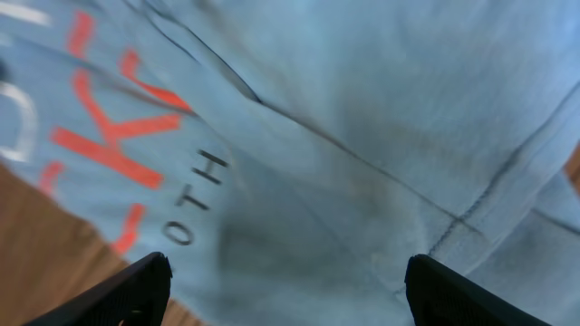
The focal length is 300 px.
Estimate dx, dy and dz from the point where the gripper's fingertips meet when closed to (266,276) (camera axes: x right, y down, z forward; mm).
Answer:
(-10, 20, 46)

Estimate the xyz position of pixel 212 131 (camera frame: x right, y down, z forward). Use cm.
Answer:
(-3.6, -1.4, 13.9)

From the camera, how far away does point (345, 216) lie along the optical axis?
135 mm

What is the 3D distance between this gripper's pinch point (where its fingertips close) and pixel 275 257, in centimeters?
4.6

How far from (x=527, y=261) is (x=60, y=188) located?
0.22 meters

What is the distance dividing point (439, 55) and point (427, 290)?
0.320 feet

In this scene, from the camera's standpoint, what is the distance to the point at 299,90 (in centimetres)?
13.4

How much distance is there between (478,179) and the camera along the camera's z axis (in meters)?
0.13

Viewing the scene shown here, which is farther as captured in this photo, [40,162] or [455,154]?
[40,162]

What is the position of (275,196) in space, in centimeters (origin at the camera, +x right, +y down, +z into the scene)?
(-0.6, 1.6, 13.8)

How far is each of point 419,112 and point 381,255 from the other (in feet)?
0.22

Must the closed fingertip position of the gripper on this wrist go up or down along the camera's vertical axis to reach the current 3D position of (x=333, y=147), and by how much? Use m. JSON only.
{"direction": "up", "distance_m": 0.042}

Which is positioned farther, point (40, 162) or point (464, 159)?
point (40, 162)

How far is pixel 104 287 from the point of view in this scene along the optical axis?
0.07m

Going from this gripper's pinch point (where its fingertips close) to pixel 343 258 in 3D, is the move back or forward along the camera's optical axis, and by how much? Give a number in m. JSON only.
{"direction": "forward", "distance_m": 0.041}

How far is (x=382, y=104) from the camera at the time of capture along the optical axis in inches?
5.14

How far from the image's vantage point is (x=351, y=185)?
13.4cm

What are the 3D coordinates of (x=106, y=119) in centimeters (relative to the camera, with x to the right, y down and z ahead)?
(-8.8, -2.0, 14.1)

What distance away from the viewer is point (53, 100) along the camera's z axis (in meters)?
0.14

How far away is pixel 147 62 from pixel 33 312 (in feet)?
0.48

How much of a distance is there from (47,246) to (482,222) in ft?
0.70

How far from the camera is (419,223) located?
131 mm

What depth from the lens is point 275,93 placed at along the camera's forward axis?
135 mm

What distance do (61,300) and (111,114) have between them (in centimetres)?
10.1
